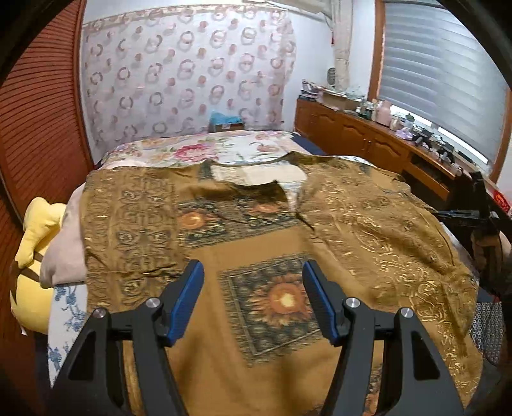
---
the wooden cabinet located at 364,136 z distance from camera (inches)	53.7
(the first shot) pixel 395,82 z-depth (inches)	48.0
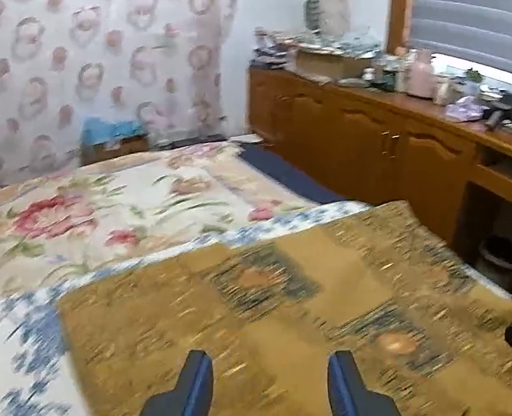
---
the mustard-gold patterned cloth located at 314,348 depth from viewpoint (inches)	11.6
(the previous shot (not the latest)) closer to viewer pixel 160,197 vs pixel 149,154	pixel 160,197
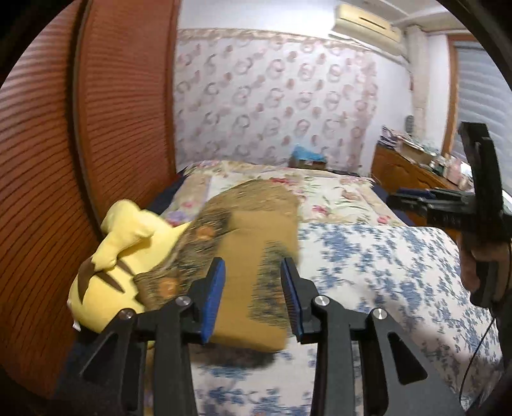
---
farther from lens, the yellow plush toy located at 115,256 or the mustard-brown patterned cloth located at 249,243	yellow plush toy
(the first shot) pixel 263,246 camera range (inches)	8.9
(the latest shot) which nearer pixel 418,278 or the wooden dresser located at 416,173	pixel 418,278
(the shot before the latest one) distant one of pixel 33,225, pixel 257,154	pixel 257,154
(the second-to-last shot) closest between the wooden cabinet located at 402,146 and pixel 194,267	pixel 194,267
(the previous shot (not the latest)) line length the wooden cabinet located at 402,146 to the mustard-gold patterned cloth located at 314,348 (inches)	54.7
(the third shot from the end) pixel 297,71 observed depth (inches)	72.9
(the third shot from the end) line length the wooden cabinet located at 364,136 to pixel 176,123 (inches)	71.4
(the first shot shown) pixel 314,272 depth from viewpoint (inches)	3.8
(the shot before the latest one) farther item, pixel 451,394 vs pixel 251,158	pixel 251,158
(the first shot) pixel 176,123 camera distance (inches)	70.9
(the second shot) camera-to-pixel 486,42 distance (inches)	58.5
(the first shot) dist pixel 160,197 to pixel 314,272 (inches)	9.7
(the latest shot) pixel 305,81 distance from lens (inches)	65.0
